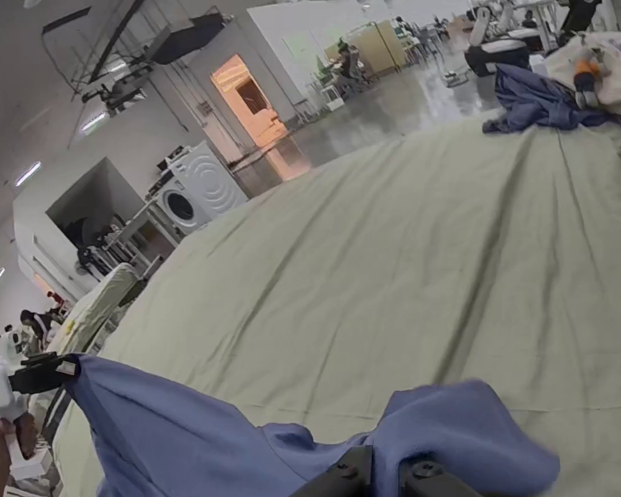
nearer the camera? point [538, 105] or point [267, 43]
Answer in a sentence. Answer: Of point [267, 43] and point [538, 105], the one nearer the lens is point [538, 105].
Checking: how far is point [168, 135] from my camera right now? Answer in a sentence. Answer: In this image, the depth of point [168, 135] is roughly 7.56 m.
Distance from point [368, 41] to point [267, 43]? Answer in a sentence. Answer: The direct distance between point [267, 43] and point [368, 41] works out to 2.21 m.
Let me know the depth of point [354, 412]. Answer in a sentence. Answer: Seen from the camera, point [354, 412] lies at a depth of 0.28 m.
